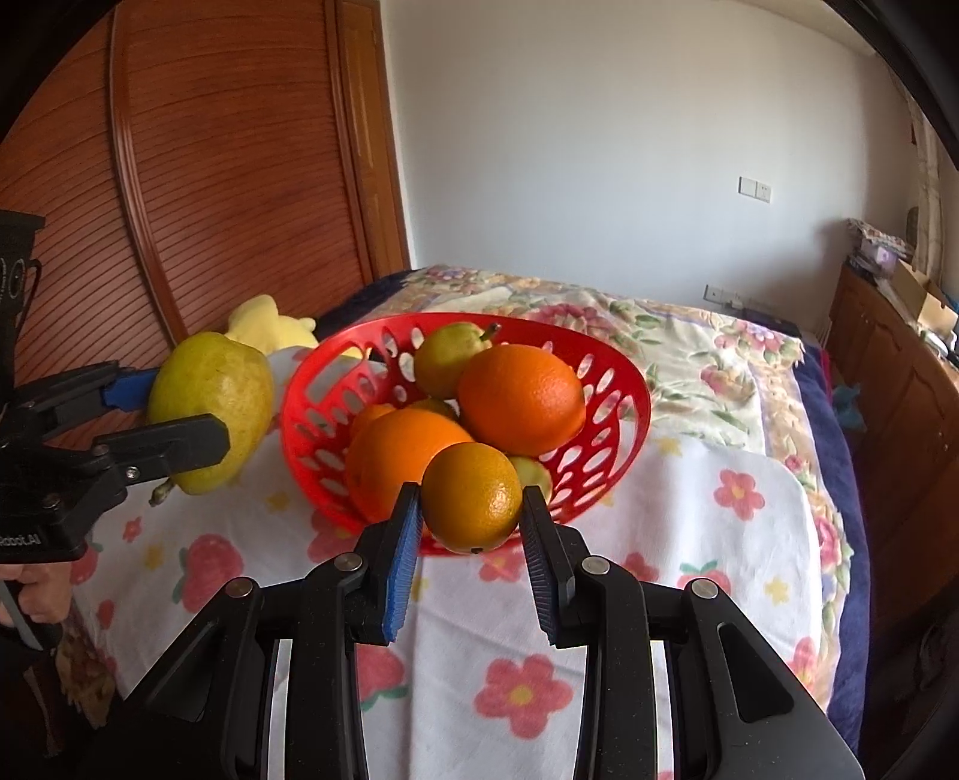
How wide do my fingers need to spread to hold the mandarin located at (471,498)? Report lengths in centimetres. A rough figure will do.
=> approximately 3 centimetres
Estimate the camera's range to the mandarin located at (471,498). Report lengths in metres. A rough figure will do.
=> approximately 0.10 metres
